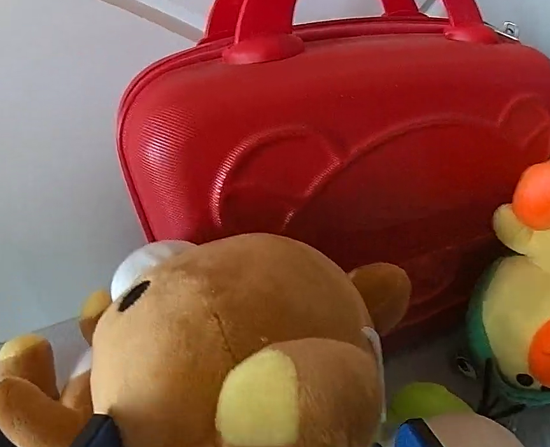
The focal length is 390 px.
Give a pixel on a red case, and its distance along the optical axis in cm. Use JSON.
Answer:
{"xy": [351, 149], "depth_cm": 17.9}

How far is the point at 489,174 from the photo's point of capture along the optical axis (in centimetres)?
20.9

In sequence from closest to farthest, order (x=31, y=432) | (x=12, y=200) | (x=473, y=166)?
(x=31, y=432)
(x=473, y=166)
(x=12, y=200)

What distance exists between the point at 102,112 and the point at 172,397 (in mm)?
279

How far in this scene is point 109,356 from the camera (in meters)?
0.112

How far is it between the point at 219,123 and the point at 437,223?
0.441 feet

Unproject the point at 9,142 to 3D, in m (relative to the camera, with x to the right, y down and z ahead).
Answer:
(-0.230, -0.086, 0.288)

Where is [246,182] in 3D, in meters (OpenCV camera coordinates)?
(-0.012, -0.018, 0.172)

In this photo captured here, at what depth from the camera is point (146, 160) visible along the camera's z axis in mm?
171

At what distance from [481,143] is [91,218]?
329 mm

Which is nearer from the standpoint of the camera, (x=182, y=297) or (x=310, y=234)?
(x=182, y=297)

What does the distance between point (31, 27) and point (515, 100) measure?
34.5cm

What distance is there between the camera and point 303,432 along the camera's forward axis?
83 mm

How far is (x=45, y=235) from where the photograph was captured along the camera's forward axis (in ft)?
1.121

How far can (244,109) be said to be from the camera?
16.4 cm

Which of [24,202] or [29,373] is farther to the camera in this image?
[24,202]

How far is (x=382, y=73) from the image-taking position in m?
0.175

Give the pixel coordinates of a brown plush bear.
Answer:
(235, 368)

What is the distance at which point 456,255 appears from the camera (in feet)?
0.772
